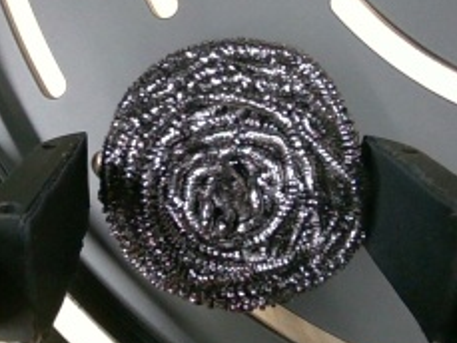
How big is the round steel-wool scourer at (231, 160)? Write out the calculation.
True size ≈ 4.7 cm
Endpoints: (231, 40), (231, 310)
Size in the image = 310 − 40 = 270 px
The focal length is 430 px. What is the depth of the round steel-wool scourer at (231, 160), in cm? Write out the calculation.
Distance from the camera = focal length × true size ÷ size in the image = 430 × 4.7 ÷ 270 = 7.5 cm
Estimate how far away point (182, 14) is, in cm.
12.1
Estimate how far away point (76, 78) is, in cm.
12.7
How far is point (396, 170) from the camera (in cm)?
7.6
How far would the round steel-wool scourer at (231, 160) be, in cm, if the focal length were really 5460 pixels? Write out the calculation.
Distance from the camera = focal length × true size ÷ size in the image = 5460 × 4.7 ÷ 270 = 95.0 cm
